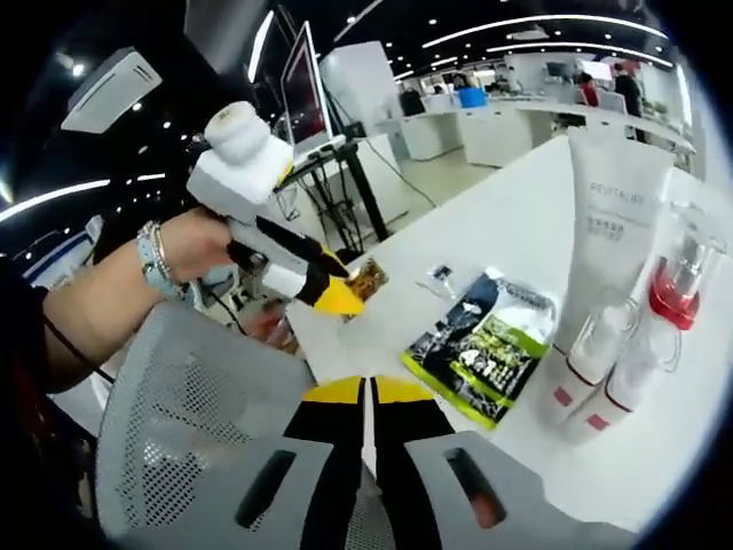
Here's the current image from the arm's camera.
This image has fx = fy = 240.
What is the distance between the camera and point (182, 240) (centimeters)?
14.6cm
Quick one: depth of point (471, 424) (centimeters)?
15.4cm
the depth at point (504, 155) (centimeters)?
216.3cm
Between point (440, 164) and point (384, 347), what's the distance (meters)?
3.276m
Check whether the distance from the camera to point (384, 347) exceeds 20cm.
Yes
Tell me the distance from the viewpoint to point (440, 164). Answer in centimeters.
298.4cm
